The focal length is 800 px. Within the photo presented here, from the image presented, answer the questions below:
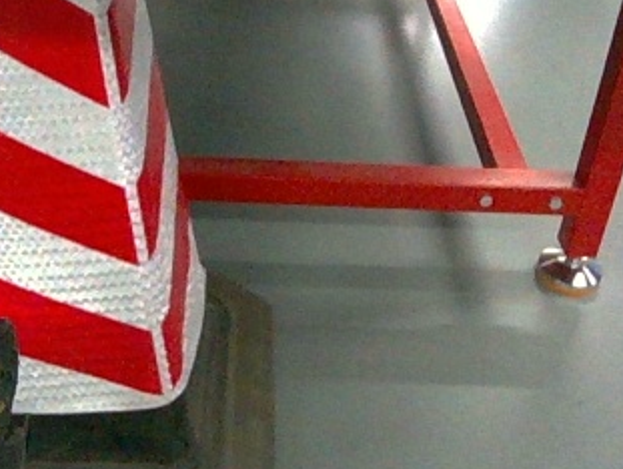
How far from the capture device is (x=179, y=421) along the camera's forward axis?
2.549ft

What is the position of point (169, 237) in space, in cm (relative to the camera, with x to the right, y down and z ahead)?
(-12.3, 0.2, 69.4)

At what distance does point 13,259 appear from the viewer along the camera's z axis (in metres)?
0.614

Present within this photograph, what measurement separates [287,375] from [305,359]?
0.078ft

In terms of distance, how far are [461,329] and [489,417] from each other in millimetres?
100

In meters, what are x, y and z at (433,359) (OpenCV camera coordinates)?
(0.121, 0.123, 0.824)

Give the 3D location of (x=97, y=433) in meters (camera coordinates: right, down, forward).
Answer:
(-0.194, 0.179, 0.736)

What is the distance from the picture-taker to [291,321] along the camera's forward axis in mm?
786

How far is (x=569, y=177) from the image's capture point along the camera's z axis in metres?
0.901

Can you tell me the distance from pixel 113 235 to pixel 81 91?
0.116 metres

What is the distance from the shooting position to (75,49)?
1.780 feet

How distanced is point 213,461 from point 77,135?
306mm

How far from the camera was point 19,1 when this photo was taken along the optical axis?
525 mm

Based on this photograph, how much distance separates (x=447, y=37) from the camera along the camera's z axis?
1.141 meters

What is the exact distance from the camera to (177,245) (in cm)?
71.6

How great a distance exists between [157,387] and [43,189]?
8.54 inches

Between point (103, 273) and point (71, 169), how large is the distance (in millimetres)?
90

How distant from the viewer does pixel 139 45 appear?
24.48 inches
